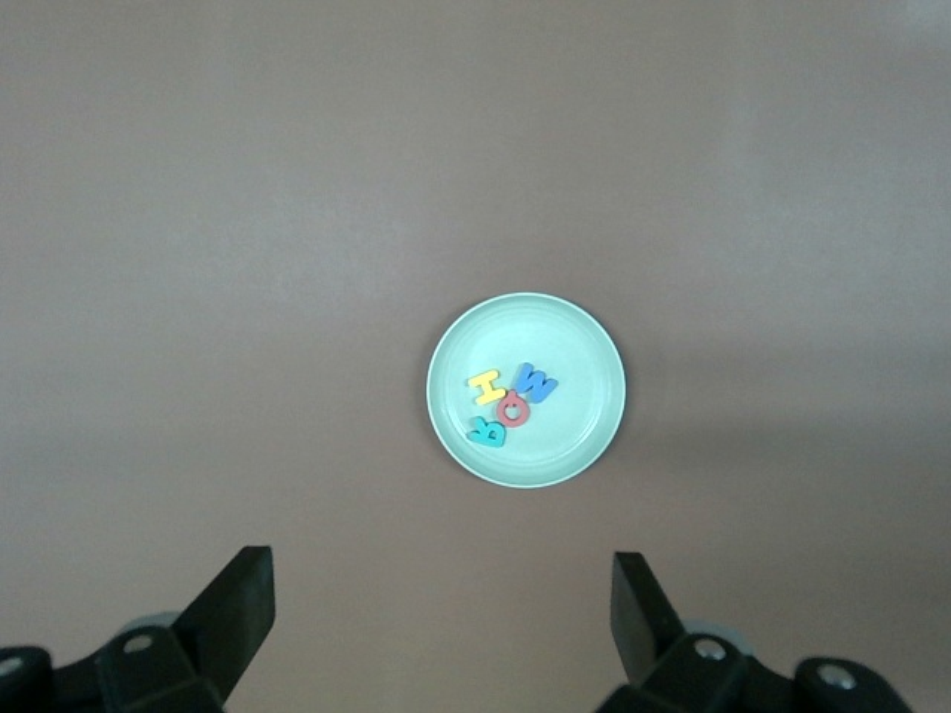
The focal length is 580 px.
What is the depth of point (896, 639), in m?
0.618
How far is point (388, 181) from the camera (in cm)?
58.8
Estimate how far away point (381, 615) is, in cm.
64.2
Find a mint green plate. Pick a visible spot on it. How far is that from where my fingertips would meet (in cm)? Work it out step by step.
Where the fingertips would meet: at (443, 580), depth ≈ 16.4 cm
Mint green plate: at (507, 333), depth ≈ 59.6 cm
Ahead = object depth − fingertip depth = 59.6 − 16.4 = 43.2 cm
Right of the fingertips ≈ 3.9 cm
Down from the fingertips ≈ -9.2 cm
Distance = √(ahead² + right² + down²) = √(43.2² + 3.9² + (-9.2)²) = 44.3 cm
